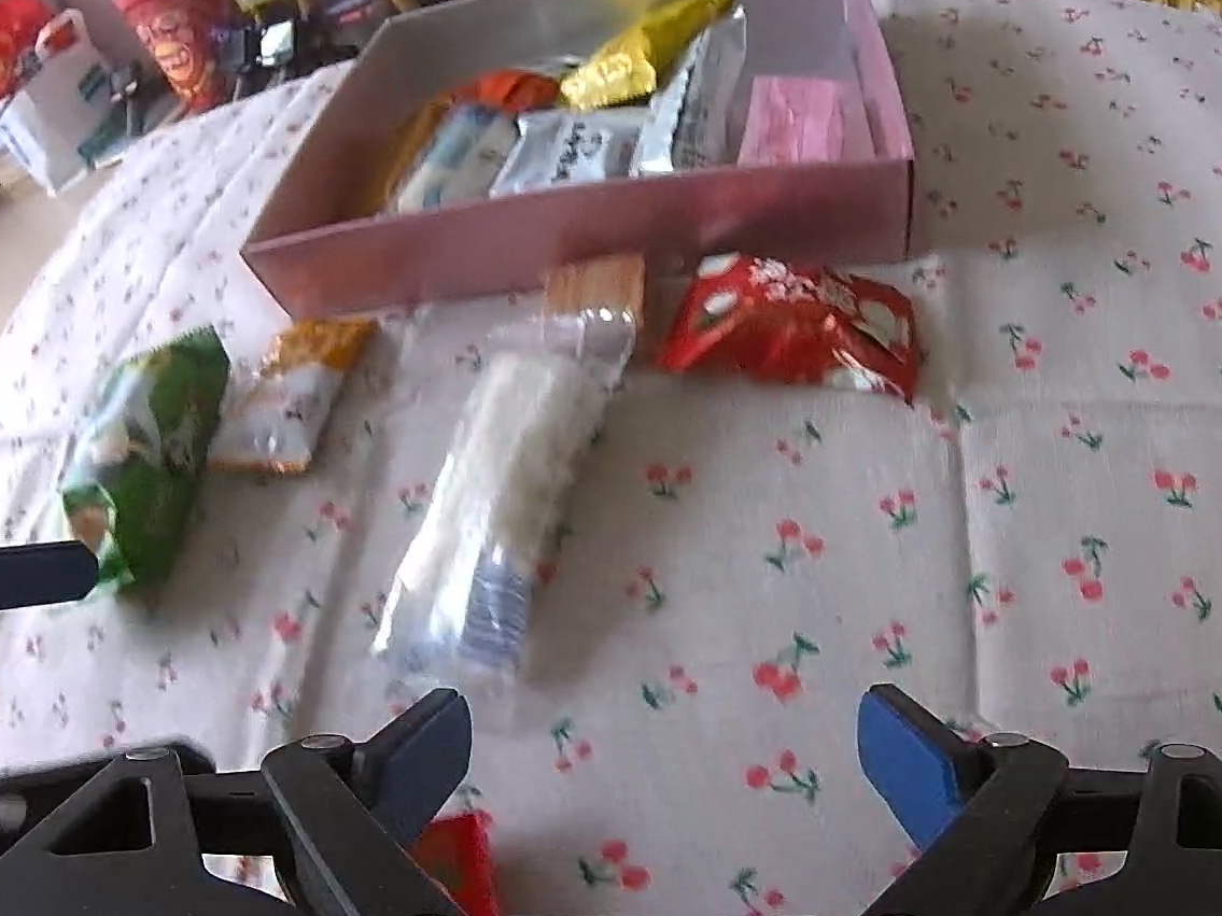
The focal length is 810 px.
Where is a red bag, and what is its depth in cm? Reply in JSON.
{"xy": [773, 321], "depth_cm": 23.0}
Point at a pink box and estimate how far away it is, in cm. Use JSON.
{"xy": [319, 263], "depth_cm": 27.6}
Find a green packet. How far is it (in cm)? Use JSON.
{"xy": [139, 452], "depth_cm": 24.4}
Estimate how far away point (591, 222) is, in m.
0.26
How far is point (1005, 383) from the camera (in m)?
0.23
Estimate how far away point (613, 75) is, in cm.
31.0
